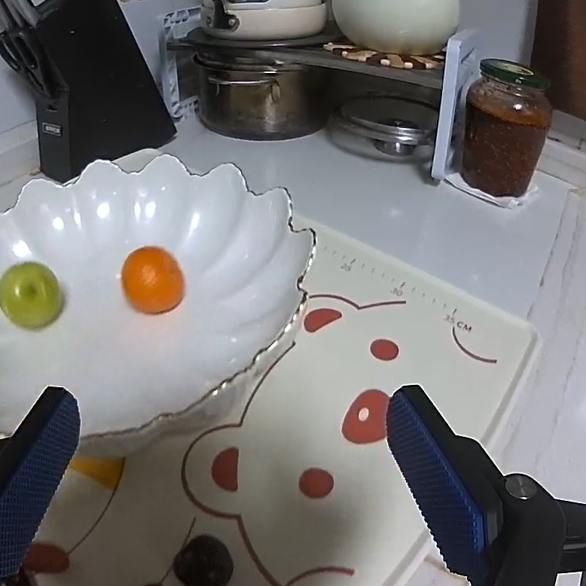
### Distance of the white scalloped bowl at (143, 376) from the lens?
about 29.2 centimeters

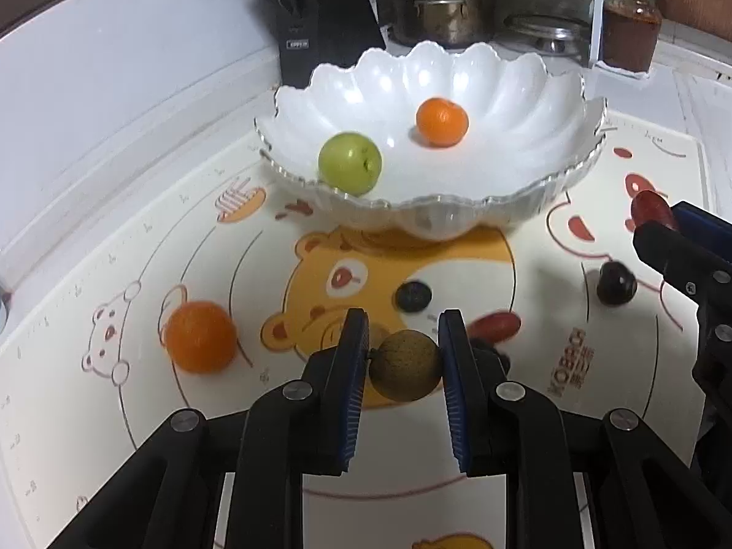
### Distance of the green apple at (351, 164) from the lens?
about 27.1 centimeters

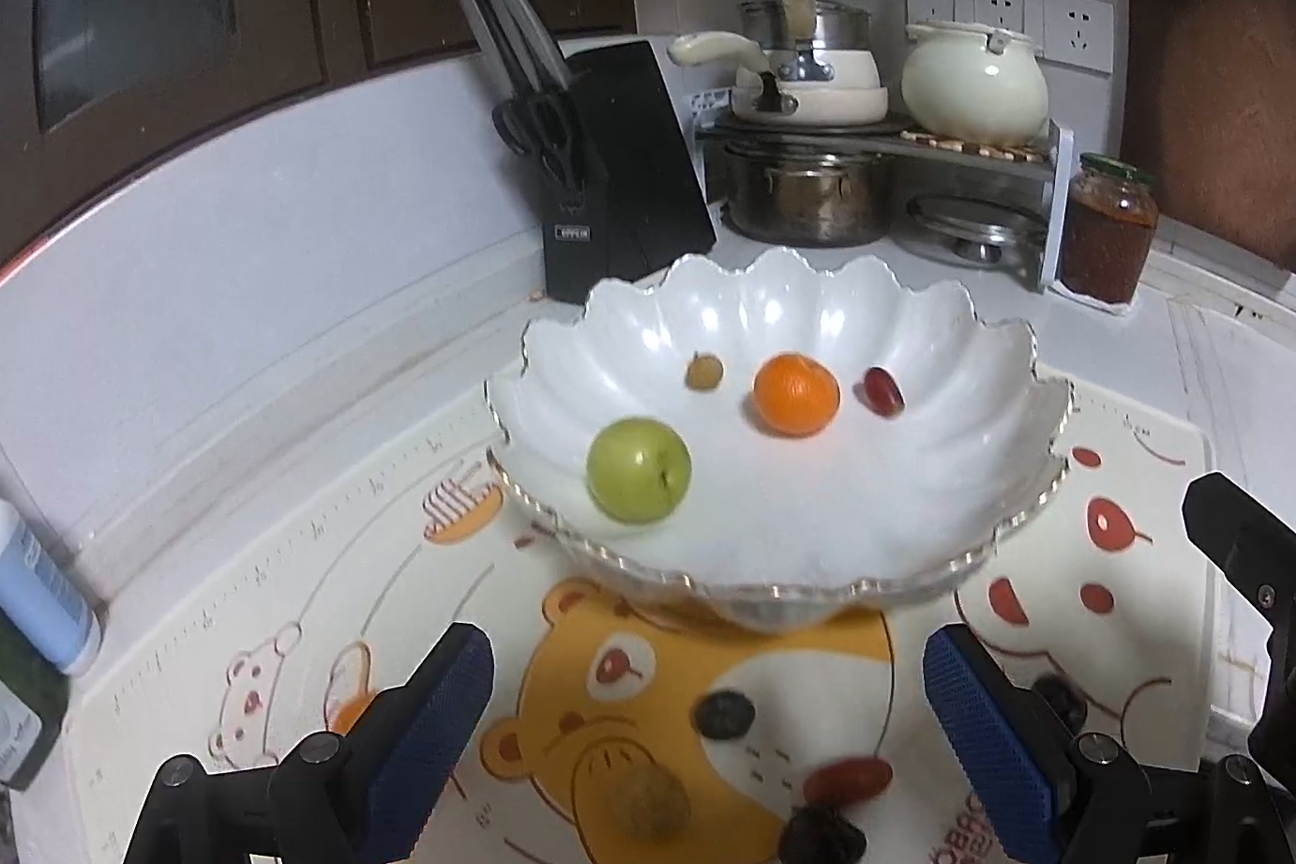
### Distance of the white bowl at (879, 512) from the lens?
about 27.3 centimeters

